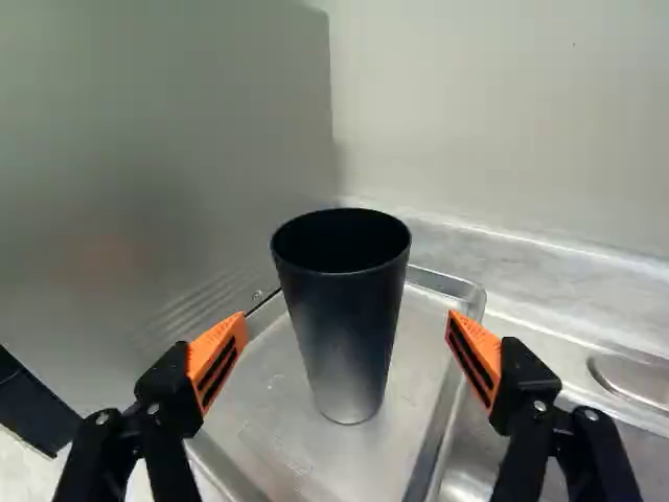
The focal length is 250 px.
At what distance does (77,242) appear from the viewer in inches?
5.86

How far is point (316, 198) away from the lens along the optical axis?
0.34 m

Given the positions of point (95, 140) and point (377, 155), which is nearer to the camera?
point (95, 140)

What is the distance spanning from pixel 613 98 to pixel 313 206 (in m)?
0.34

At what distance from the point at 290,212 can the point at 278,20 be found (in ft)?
0.59

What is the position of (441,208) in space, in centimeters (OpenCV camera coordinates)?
(14.4, -7.7, 37.2)

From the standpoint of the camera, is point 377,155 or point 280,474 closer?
point 280,474

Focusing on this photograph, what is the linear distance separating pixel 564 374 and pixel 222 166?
39.1 centimetres

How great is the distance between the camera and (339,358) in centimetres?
16.3

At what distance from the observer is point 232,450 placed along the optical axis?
20.2 centimetres

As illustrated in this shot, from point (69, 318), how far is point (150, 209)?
8.5cm

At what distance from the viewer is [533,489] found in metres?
0.08

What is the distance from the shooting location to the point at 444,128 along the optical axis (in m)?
0.32

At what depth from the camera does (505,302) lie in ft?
1.13

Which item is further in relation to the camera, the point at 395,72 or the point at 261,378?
the point at 395,72

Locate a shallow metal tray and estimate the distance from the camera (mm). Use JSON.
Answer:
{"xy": [434, 460], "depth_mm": 185}

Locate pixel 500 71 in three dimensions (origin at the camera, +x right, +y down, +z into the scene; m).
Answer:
(0.171, -0.207, 0.270)

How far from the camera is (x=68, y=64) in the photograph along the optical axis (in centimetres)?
12.4
